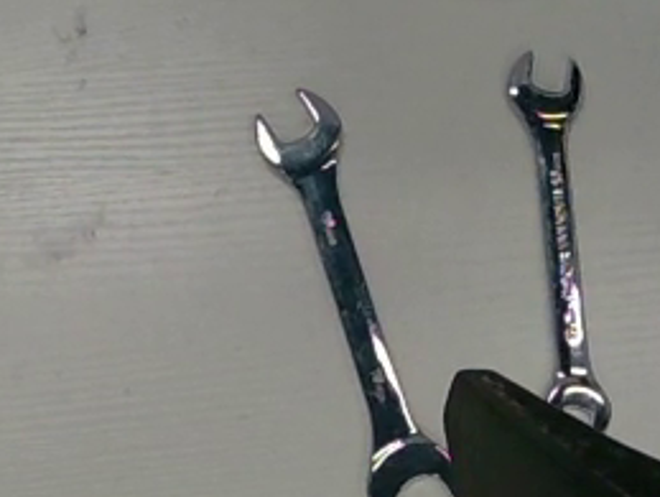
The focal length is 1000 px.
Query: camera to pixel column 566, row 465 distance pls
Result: 0.107 metres
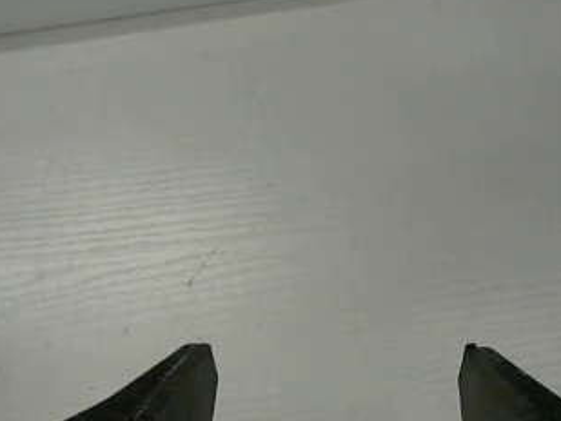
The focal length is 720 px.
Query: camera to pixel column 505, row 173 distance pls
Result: 0.314 metres
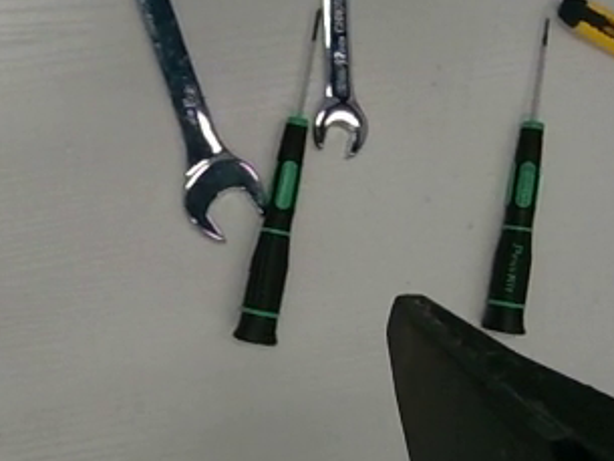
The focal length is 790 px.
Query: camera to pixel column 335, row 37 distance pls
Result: 0.343 metres
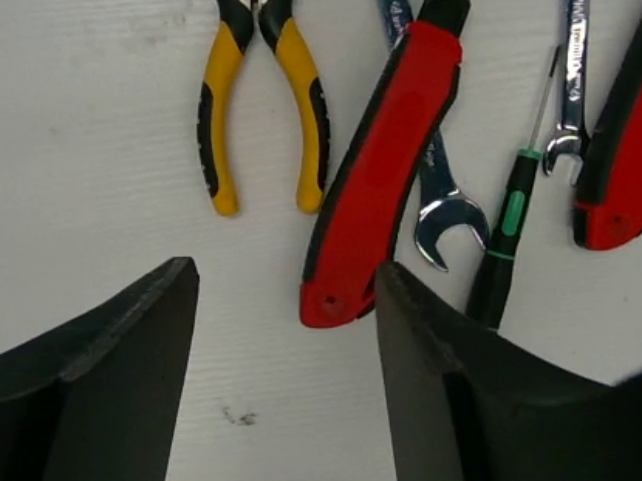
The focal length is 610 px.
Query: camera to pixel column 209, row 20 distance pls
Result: 0.256 metres
